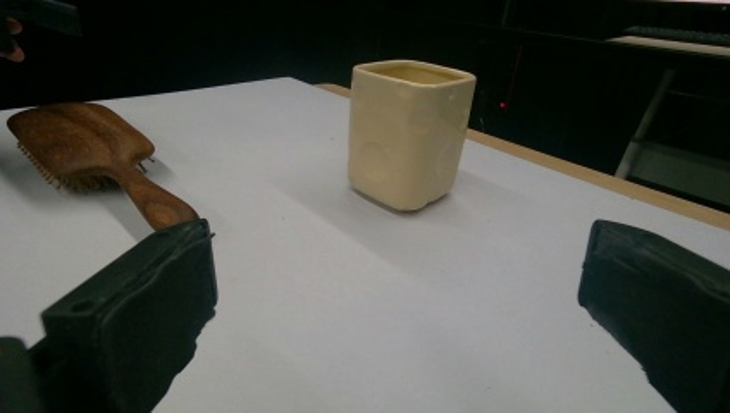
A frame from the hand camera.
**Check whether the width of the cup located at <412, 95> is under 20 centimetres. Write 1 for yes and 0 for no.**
1

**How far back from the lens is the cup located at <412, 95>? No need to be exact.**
The depth of the cup located at <412, 95> is 26 centimetres.

